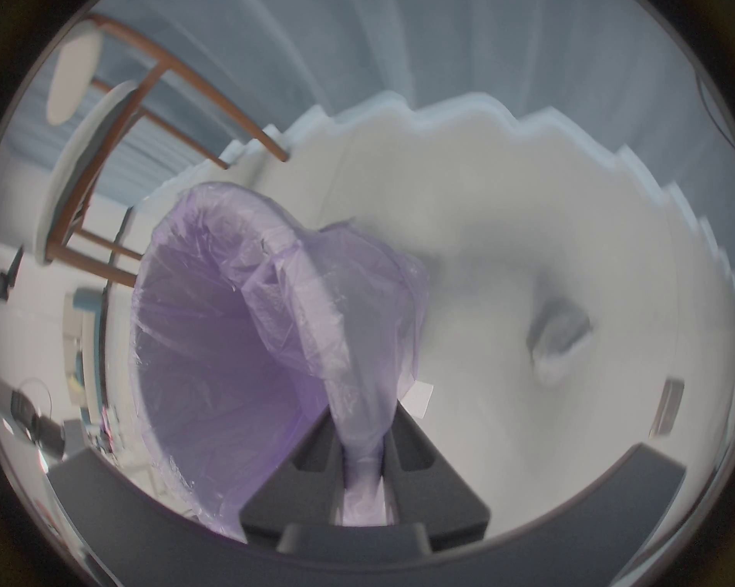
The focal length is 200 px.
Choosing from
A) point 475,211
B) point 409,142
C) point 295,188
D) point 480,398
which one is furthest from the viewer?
point 295,188

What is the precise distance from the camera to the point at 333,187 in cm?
36.5

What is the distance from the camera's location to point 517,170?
0.262m

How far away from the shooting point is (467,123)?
302 mm

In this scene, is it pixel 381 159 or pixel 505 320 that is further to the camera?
pixel 381 159

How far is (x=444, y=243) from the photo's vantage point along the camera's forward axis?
0.288 m

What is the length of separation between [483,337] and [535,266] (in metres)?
0.133

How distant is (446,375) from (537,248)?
0.773ft

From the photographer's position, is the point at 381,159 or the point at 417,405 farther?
the point at 381,159

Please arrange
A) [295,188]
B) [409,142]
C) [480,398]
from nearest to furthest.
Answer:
[480,398] → [409,142] → [295,188]

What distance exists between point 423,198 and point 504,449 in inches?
16.22

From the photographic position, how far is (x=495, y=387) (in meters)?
0.231

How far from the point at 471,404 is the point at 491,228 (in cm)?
26.0

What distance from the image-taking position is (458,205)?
0.948 ft

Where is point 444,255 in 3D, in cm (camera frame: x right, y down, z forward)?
(11.7, -5.7, 28.5)

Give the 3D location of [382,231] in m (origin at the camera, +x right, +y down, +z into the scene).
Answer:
(0.024, -0.102, 0.319)

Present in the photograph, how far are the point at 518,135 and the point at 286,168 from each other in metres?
0.528

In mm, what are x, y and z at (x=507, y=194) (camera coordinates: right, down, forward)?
(231, -163, 265)

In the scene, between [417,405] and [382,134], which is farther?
[382,134]

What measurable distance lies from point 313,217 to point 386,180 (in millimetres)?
157

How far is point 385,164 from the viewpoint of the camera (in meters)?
0.342

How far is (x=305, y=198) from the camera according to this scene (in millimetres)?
385

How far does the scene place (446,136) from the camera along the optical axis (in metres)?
0.313
